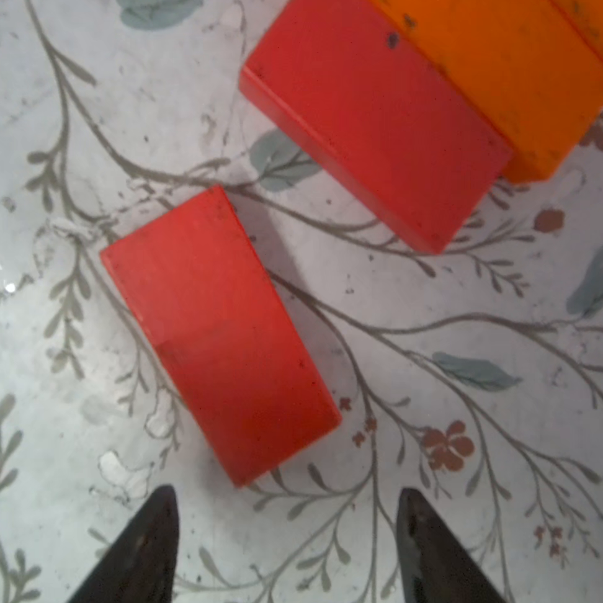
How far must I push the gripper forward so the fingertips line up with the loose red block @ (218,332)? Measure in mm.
Estimated 16 millimeters.
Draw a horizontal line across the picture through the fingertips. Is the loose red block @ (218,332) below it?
No.
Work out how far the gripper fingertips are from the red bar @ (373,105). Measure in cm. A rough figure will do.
I estimate 9 centimeters.
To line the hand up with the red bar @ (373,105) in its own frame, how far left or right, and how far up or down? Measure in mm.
To center the red bar @ (373,105) on the tool axis, the gripper moves 19 millimeters to the right and 78 millimeters up.
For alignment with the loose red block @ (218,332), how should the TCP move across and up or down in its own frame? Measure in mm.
Go 16 millimeters to the left and 36 millimeters up.
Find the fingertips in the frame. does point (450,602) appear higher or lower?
In the frame, point (450,602) appears lower than the fingertips.
